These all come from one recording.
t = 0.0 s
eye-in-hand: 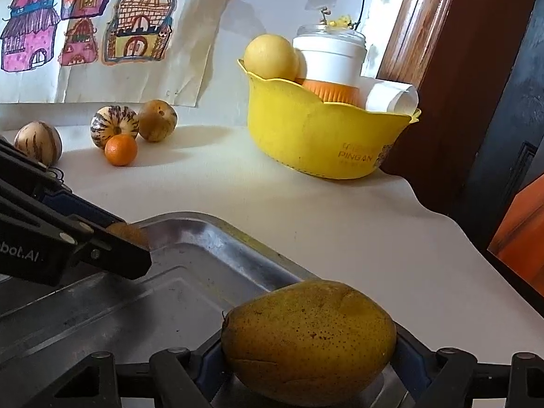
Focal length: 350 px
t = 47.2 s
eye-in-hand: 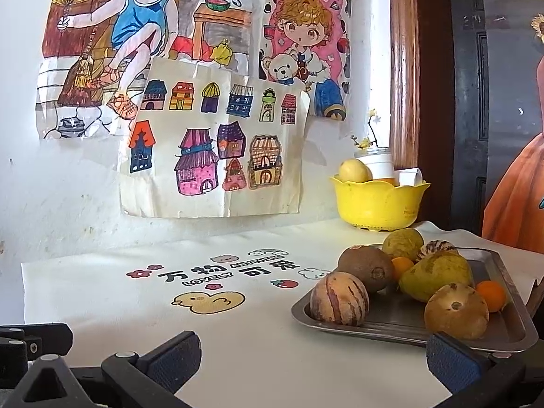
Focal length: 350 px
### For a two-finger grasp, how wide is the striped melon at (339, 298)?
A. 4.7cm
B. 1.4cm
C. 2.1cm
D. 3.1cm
A

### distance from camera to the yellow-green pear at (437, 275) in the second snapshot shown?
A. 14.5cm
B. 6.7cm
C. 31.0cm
C

